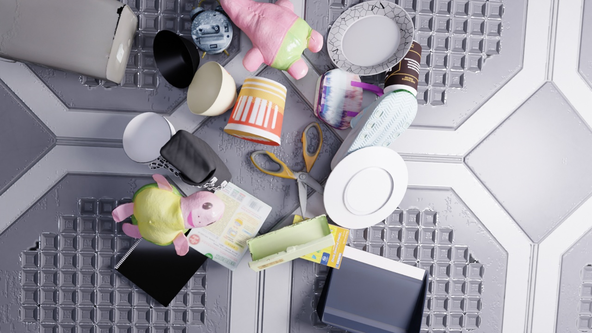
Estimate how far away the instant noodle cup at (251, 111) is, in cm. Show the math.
Edges: (266, 78), (250, 141)
Actual span: about 14.0 cm
Span in pixels = sqrt((266 - 250)^2 + (141 - 78)^2) = 65 px
Focal length: about 420 px
Distance from the camera = focal length * actual span / span in pixels = 420 * 14.0 / 65 = 90.5 cm
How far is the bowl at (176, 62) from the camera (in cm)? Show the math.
Edges: (175, 33), (175, 87)
Actual span: about 11.7 cm
Span in pixels = 87 - 33 = 54 px
Distance from the camera = focal length * actual span / span in pixels = 420 * 11.7 / 54 = 91.0 cm
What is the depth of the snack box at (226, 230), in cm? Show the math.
Edges: (247, 192), (208, 257)
Actual span: about 17.2 cm
Span in pixels = sqrt((247 - 208)^2 + (257 - 192)^2) = 76 px
Distance from the camera = focal length * actual span / span in pixels = 420 * 17.2 / 76 = 95.1 cm
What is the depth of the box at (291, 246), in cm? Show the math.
Edges: (248, 263), (331, 234)
Actual span: about 19.1 cm
Span in pixels = sqrt((331 - 248)^2 + (263 - 234)^2) = 88 px
Distance from the camera = focal length * actual span / span in pixels = 420 * 19.1 / 88 = 91.2 cm
